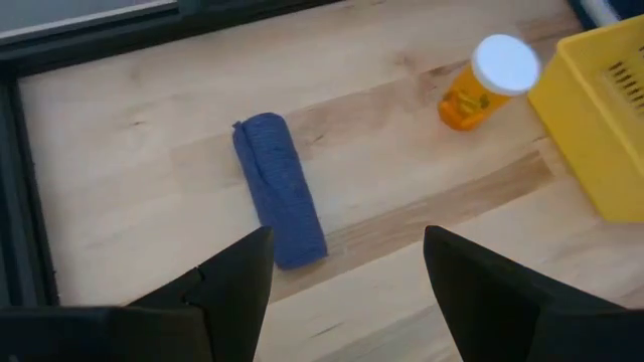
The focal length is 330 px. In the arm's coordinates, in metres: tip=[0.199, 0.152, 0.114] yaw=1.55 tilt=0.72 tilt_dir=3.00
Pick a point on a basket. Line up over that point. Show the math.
Basket: at (587, 96)
Where the gripper would land: (319, 277)
Gap right in the picture ≈ 0.192 m
Gap up in the picture ≈ 0.125 m
Picture right, in the arm's axes = (cos(yaw), sin(yaw)) = (cos(1.55), sin(1.55)) = (0.021, 1.000)
Picture up, in the arm's axes = (-sin(yaw), cos(yaw)) = (-1.000, 0.021)
Move = gap right * picture right + gap up * picture up = 0.192 * (0.021, 1.000) + 0.125 * (-1.000, 0.021) = (-0.121, 0.195) m
Target = tip + move = (0.199, 0.152) + (-0.121, 0.195) = (0.078, 0.347) m
Length of the move = sqrt((-0.121)^2 + 0.195^2) = 0.229 m
Lined up before the move (within 0.02 m)? 0.229 >= 0.02, so no
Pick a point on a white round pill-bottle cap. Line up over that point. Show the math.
White round pill-bottle cap: at (506, 66)
Where the gripper would land: (319, 277)
Gap right in the picture ≈ 0.123 m
Gap up in the picture ≈ 0.136 m
Picture right, in the arm's axes = (cos(yaw), sin(yaw)) = (cos(1.55), sin(1.55)) = (0.021, 1.000)
Picture up, in the arm's axes = (-sin(yaw), cos(yaw)) = (-1.000, 0.021)
Move = gap right * picture right + gap up * picture up = 0.123 * (0.021, 1.000) + 0.136 * (-1.000, 0.021) = (-0.133, 0.126) m
Target = tip + move = (0.199, 0.152) + (-0.133, 0.126) = (0.066, 0.278) m
Length of the move = sqrt((-0.133)^2 + 0.126^2) = 0.183 m
Lined up before the move (within 0.02 m)? 0.183 >= 0.02, so no
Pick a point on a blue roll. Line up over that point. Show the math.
Blue roll: at (265, 147)
Where the gripper would land: (319, 277)
Gap right in the picture ≈ -0.042 m
Gap up in the picture ≈ 0.083 m
Picture right, in the arm's axes = (cos(yaw), sin(yaw)) = (cos(1.55), sin(1.55)) = (0.021, 1.000)
Picture up, in the arm's axes = (-sin(yaw), cos(yaw)) = (-1.000, 0.021)
Move = gap right * picture right + gap up * picture up = -0.042 * (0.021, 1.000) + 0.083 * (-1.000, 0.021) = (-0.084, -0.040) m
Target = tip + move = (0.199, 0.152) + (-0.084, -0.040) = (0.115, 0.112) m
Length of the move = sqrt((-0.084)^2 + (-0.040)^2) = 0.093 m
Lined up before the move (within 0.02 m)? 0.093 >= 0.02, so no
